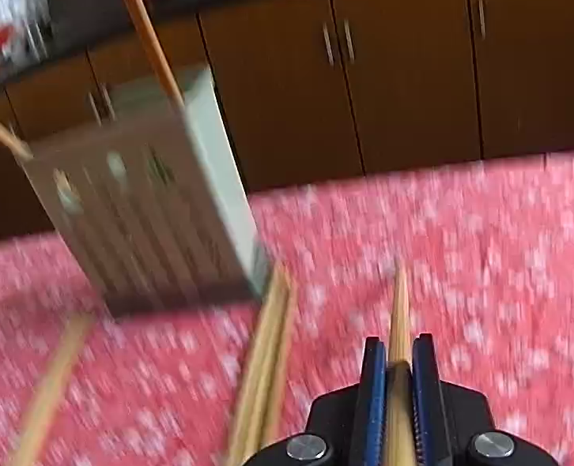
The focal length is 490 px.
1. Report the point-to-point distance between the point at (1, 396) and the point at (141, 179). Use m. Format: JSON
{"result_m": 0.21}
2. Is the gap between the camera and the point at (378, 97) smaller than 3 m? Format: JSON
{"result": true}
3. In terms of distance to the camera, which is greater: the point at (371, 272) or the point at (352, 133)? Format: JSON
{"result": "point at (352, 133)"}
4. Please compare the point at (313, 30) and the point at (141, 179) and say which is nearer to the camera. Format: JSON
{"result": "point at (141, 179)"}
5. how far is the point at (378, 97) from the point at (313, 30) in real life
Use m. Format: JSON
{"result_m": 0.27}
6. How far is the point at (1, 396) from where the picture was taken in m? Format: JSON
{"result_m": 0.31}
7. How far is the point at (9, 118) from me, looking through this camera in m? Format: JSON
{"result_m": 1.48}
